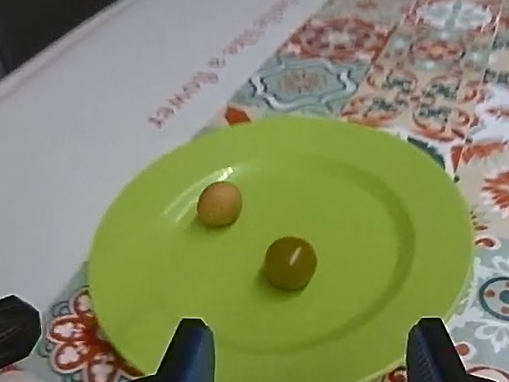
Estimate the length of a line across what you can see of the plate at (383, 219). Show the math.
Physical size ≈ 21.4 cm
Opposite edges: (92, 298), (470, 225)
Size in the image = √((470 − 92)² + (298 − 225)²) = 385 px
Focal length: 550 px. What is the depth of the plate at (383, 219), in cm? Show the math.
Distance from the camera = focal length × physical size / size in the image = 550 × 21.4 / 385 = 30.6 cm
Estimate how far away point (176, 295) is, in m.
0.297
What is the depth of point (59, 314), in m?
0.298
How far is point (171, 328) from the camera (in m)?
0.273
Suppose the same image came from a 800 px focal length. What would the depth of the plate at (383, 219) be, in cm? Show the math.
Distance from the camera = focal length × physical size / size in the image = 800 × 21.4 / 385 = 44.5 cm
